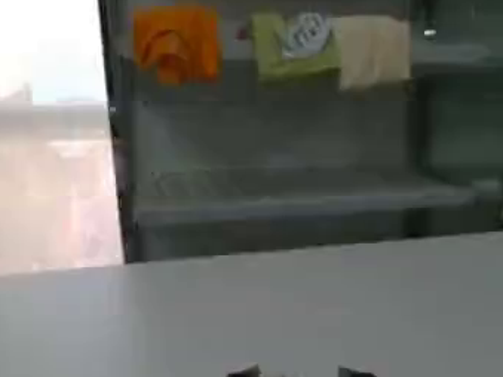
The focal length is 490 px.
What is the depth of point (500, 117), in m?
1.594
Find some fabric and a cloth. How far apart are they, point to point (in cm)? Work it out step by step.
Fabric: at (278, 66), depth ≈ 108.9 cm
Cloth: at (175, 42), depth ≈ 101.6 cm
Offset in the image plane ≈ 21.5 cm
Depth offset = 108.9 - 101.6 = 7.3 cm
Total distance = √(offset in the image plane² + depth offset²) = √(21.5² + 7.3²) = 22.7 cm
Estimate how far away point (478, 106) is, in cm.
155.6
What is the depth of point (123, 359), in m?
0.401
